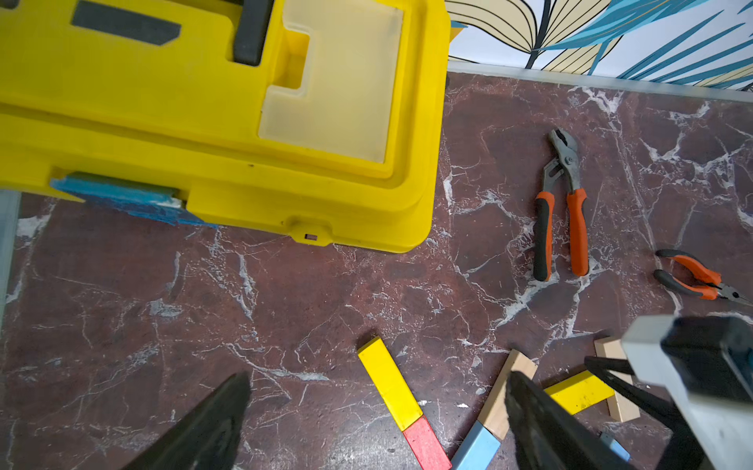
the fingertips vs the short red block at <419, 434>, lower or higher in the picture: Higher
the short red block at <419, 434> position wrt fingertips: Right 4.8 cm / down 22.3 cm / forward 10.0 cm
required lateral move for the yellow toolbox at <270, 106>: Left
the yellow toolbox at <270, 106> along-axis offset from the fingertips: 9.2 cm
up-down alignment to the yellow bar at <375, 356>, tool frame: Down 15.4 cm
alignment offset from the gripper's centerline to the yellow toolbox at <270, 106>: Left 5.6 cm / up 8.1 cm
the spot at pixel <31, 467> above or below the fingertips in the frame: Below
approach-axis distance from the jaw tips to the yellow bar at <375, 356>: 13.9 cm
